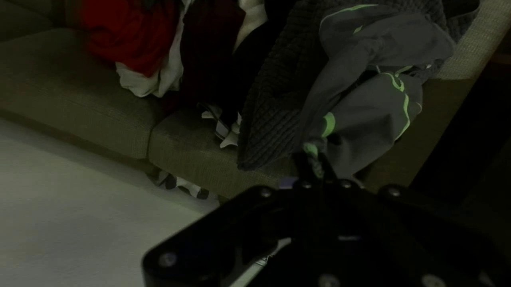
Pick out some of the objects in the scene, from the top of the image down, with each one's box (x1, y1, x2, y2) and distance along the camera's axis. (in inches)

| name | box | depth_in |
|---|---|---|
| red garment | [81, 0, 179, 77] | 30.4 |
| dark maroon garment | [180, 0, 246, 105] | 24.0 |
| dark gray quilted blanket | [238, 0, 479, 170] | 19.6 |
| white garment | [157, 0, 194, 95] | 29.3 |
| black garment | [213, 0, 296, 129] | 24.7 |
| white garment | [115, 62, 159, 97] | 30.6 |
| white garment | [220, 113, 242, 149] | 28.1 |

